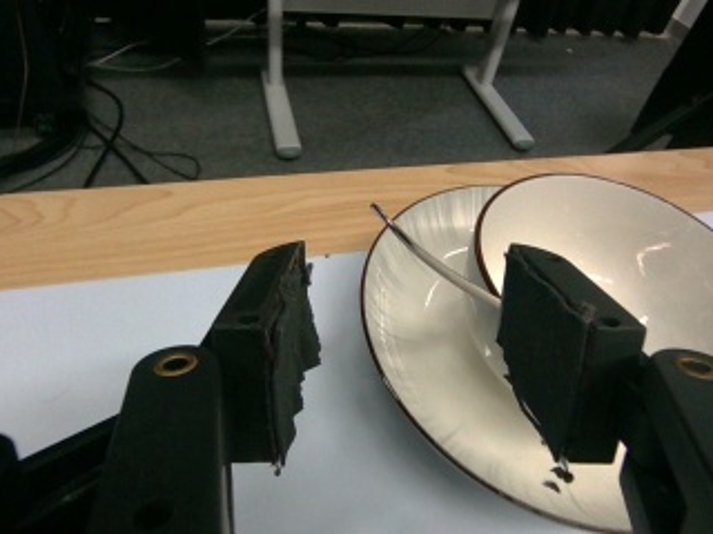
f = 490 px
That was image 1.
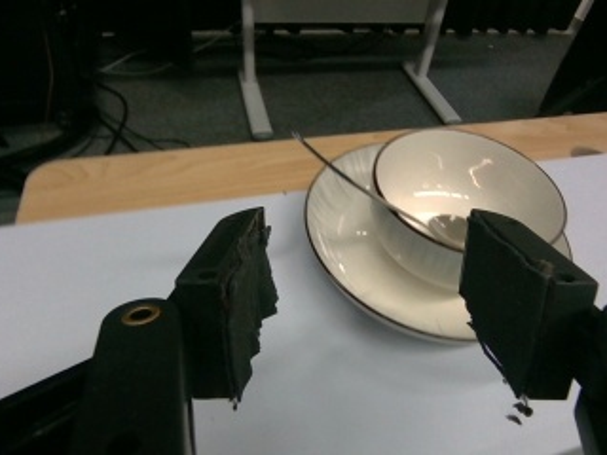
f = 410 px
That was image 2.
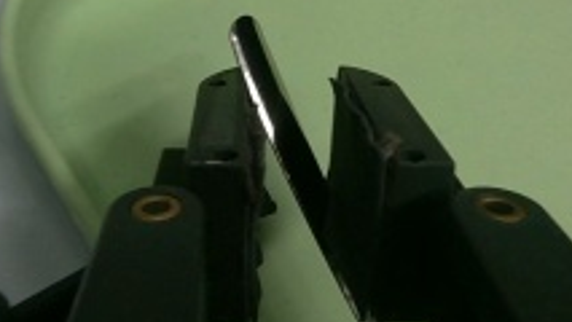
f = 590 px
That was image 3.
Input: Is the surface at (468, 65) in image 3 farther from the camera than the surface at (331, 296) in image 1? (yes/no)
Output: No.
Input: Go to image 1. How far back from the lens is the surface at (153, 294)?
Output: ~23.5 cm.
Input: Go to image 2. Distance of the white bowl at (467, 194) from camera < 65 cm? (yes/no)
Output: Yes.
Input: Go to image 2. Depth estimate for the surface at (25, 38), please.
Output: ~114.3 cm.
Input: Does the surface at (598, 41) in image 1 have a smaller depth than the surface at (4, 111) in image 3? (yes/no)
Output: No.
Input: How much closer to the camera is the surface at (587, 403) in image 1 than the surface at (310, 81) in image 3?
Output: 6.0 cm.
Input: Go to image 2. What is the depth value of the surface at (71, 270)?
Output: ~27.0 cm.
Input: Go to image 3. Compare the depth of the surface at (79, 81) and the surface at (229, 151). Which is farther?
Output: The surface at (79, 81).
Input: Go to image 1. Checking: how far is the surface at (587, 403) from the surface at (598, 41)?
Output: ~262.0 cm.
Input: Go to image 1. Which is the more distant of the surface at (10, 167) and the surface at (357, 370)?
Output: The surface at (10, 167).
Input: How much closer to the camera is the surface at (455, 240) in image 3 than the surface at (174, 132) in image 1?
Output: 129.9 cm.
